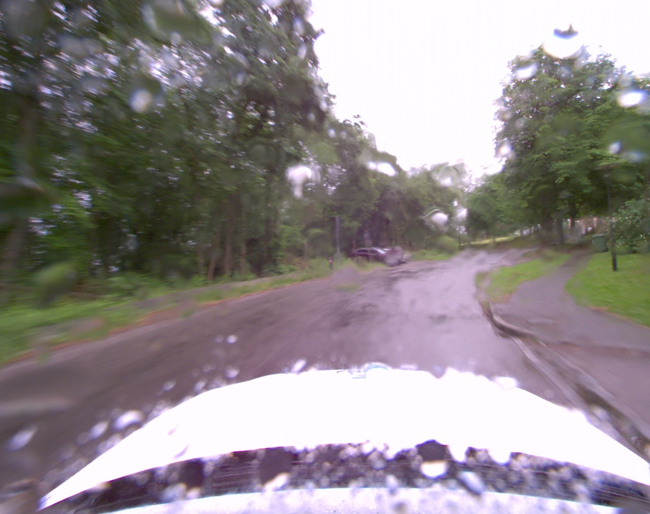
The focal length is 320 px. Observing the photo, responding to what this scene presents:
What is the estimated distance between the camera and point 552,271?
11.4 m

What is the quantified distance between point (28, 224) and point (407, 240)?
40.8m

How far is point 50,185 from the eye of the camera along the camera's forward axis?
13296 mm

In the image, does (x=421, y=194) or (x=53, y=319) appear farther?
(x=421, y=194)

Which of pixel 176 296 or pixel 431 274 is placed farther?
pixel 431 274

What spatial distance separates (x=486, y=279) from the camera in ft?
40.5

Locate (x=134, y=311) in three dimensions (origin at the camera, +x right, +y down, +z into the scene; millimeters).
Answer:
(-4223, 1202, 7726)

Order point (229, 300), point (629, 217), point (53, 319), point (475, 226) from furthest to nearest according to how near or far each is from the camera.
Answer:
1. point (475, 226)
2. point (629, 217)
3. point (229, 300)
4. point (53, 319)

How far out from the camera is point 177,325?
7069 mm

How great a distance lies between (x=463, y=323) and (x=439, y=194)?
5247cm

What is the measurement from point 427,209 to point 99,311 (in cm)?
5245

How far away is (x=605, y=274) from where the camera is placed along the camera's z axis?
28.4 feet

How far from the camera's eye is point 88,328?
6631 mm

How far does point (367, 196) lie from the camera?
44520 millimetres

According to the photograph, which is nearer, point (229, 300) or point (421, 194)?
point (229, 300)

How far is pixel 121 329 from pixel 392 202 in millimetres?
45115

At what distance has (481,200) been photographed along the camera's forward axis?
5760 centimetres

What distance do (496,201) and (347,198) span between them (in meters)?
32.8

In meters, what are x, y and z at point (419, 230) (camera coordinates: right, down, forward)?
(16.67, -4.54, 53.69)

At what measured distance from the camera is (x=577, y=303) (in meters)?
6.50

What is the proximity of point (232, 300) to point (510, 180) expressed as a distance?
22.4 m

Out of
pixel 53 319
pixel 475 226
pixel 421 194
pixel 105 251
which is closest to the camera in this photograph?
pixel 53 319

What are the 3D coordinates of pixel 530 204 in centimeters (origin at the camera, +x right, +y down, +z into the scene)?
(1632, -408, 2353)
